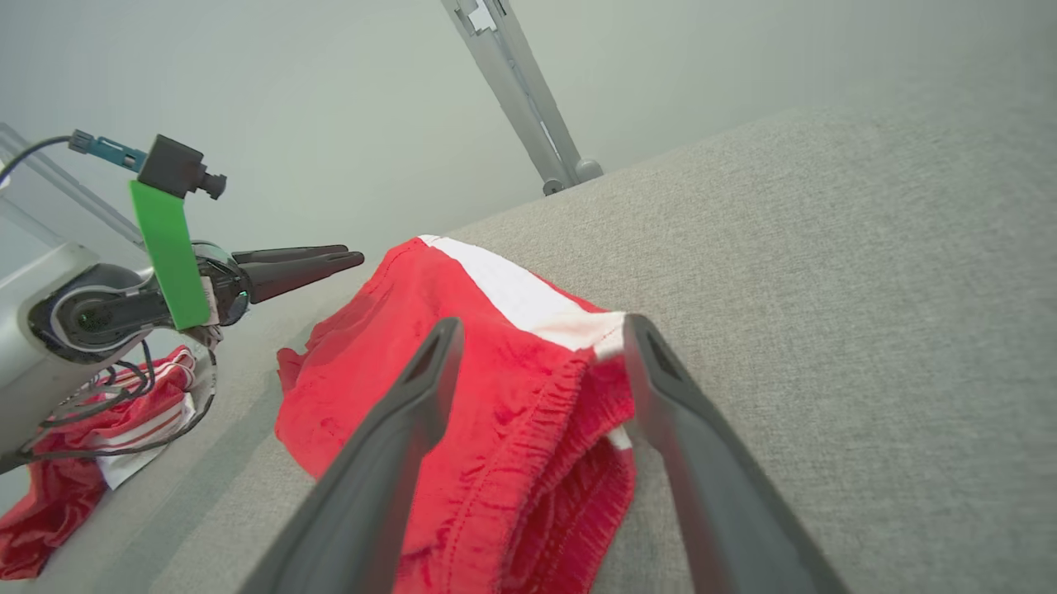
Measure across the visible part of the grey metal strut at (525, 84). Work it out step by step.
Real size ≈ 6.6 cm
Endpoints: (497, 100), (542, 76)
Size in pixels = √((542 - 497)² + (100 - 76)²) = 51 px
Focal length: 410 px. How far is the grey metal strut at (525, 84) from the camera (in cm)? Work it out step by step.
Distance from the camera = focal length × real size / size in pixels = 410 × 6.6 / 51 = 53.1 cm
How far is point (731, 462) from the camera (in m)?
0.067
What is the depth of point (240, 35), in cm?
52.1
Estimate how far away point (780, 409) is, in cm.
14.5
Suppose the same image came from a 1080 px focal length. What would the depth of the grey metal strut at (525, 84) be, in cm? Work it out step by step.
Distance from the camera = focal length × real size / size in pixels = 1080 × 6.6 / 51 = 139.8 cm
